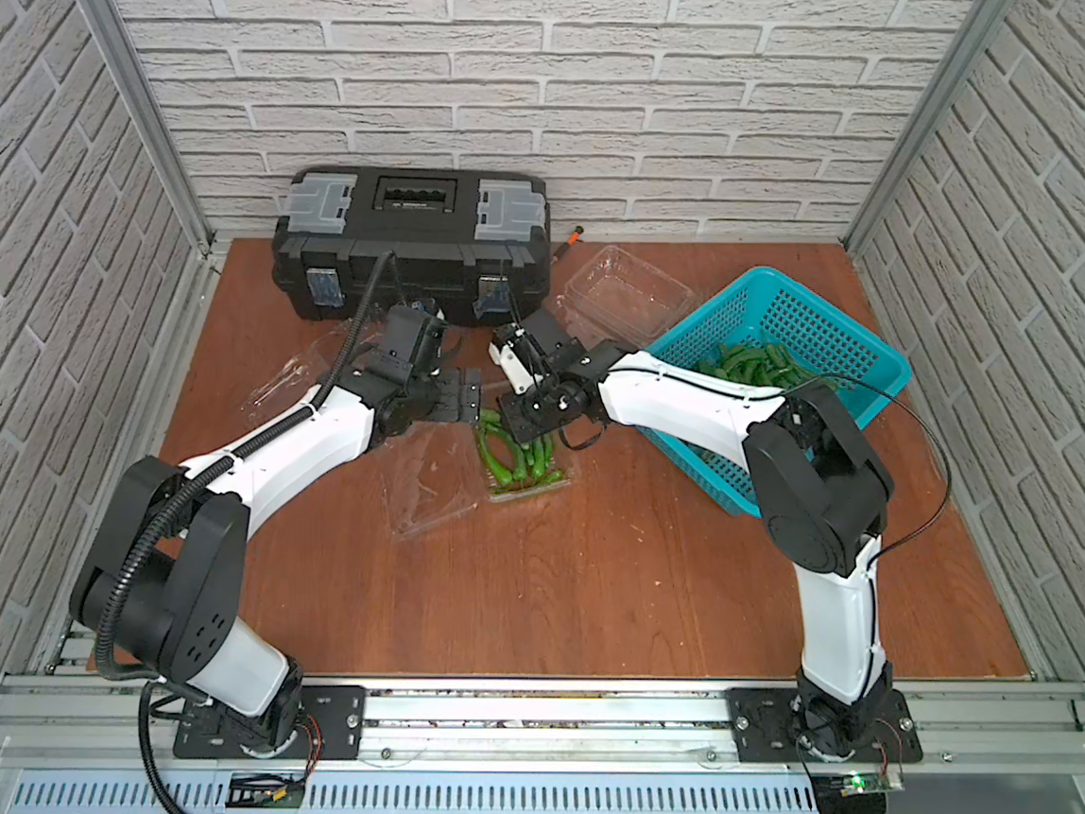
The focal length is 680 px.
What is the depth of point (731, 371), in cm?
102.0
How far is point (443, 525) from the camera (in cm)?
89.7
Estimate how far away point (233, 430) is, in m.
0.984
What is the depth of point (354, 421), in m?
0.606
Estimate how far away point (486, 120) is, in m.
1.089
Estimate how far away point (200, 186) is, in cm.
118.8
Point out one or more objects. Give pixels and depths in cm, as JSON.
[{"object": "black plastic toolbox", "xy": [351, 238], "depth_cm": 98.8}, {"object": "aluminium front rail", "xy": [411, 726], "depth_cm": 76.7}]
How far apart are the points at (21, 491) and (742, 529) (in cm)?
89.0
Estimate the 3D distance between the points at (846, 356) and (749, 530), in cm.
30.2
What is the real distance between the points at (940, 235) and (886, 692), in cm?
67.9
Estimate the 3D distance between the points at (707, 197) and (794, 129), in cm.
17.7
